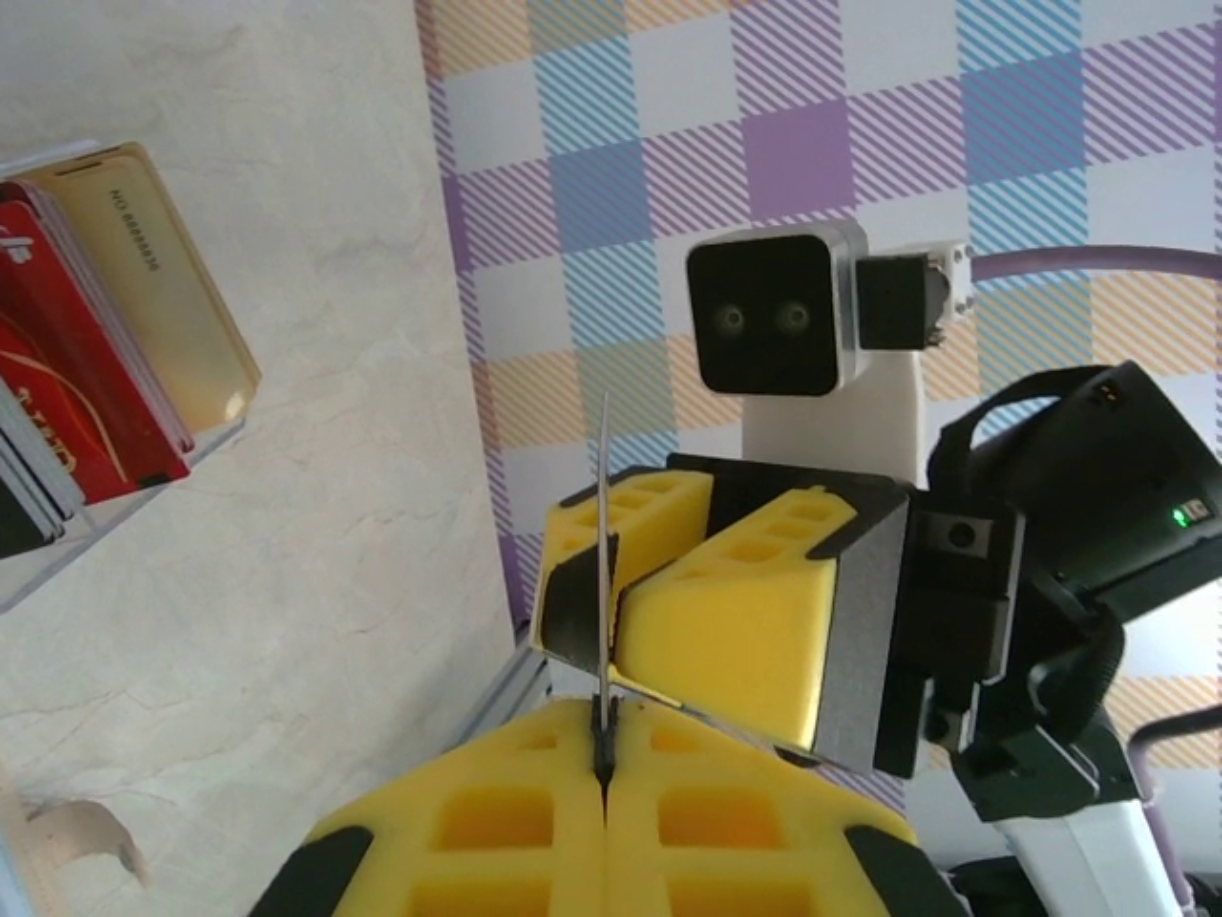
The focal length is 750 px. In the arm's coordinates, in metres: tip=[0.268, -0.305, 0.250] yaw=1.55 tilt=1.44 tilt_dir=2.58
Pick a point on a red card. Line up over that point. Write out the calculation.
Red card: pixel (83, 400)
Going straight down, the gripper lands: left of the image
Error right in the image ~ 0.041 m
Error up in the image ~ 0.116 m
Image right, in the arm's axes = (cos(yaw), sin(yaw)) = (cos(1.55), sin(1.55)) = (0.021, 1.000)
Image up, in the arm's axes = (-sin(yaw), cos(yaw)) = (-1.000, 0.021)
Move = error right * image right + error up * image up = 0.041 * (0.021, 1.000) + 0.116 * (-1.000, 0.021) = (-0.115, 0.043) m
Goal = tip + move = (0.268, -0.305) + (-0.115, 0.043) = (0.153, -0.262) m
Distance to move = sqrt((-0.115)**2 + 0.043**2) = 0.123 m
Already lined up (within 0.02 m)? 0.123 >= 0.02, so no
